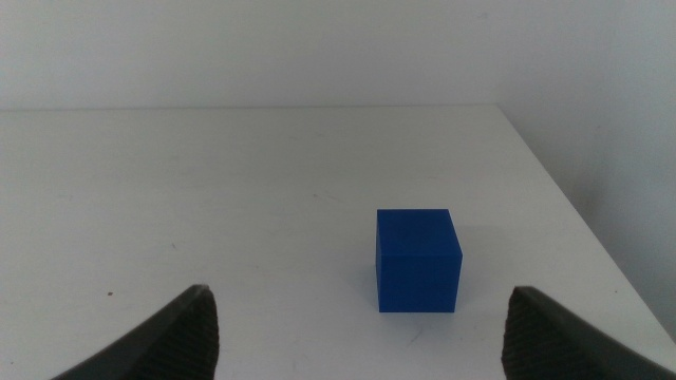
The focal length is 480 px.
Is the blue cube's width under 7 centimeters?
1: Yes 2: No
1

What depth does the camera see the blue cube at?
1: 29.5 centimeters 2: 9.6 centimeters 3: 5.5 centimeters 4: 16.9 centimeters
1

